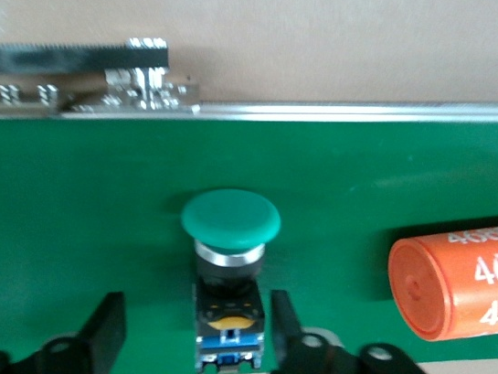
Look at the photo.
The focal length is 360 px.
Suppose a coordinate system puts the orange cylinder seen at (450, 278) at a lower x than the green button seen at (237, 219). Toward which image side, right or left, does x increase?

left

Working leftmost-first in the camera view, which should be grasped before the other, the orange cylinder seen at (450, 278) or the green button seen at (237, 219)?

the green button

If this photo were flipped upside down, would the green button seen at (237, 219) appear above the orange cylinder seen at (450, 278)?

no

